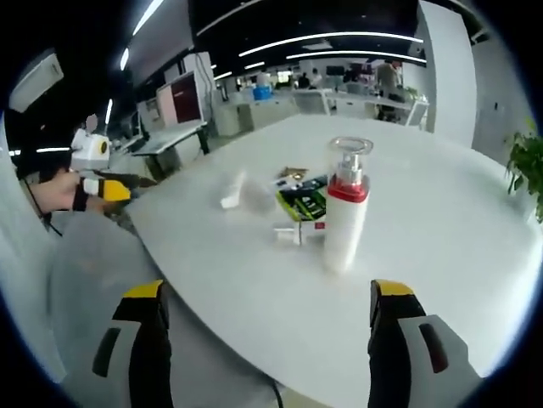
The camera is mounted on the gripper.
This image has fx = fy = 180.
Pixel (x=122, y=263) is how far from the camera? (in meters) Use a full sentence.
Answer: Pixel (x=122, y=263) appears at a camera distance of 0.285 m.
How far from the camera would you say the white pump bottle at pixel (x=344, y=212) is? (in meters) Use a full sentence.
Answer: The z-distance from the camera to the white pump bottle at pixel (x=344, y=212) is 0.159 m.
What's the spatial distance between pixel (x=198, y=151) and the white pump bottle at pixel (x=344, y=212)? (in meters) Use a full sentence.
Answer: As the crow flies, pixel (x=198, y=151) to the white pump bottle at pixel (x=344, y=212) is 2.247 m.
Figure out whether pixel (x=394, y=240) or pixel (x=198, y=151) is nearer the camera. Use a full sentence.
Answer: Measured from the camera, the closer of pixel (x=198, y=151) and pixel (x=394, y=240) is pixel (x=394, y=240).
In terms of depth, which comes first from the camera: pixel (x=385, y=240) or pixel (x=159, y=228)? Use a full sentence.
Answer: Of the two, pixel (x=385, y=240) and pixel (x=159, y=228), the one nearest the camera is pixel (x=385, y=240).
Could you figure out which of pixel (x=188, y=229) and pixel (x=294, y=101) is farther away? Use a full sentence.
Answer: Between pixel (x=188, y=229) and pixel (x=294, y=101), the object deeper in the scene is pixel (x=294, y=101).
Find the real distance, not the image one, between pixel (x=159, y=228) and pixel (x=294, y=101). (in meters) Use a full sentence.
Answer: Taking depth into account, pixel (x=159, y=228) and pixel (x=294, y=101) are 2.143 m apart.
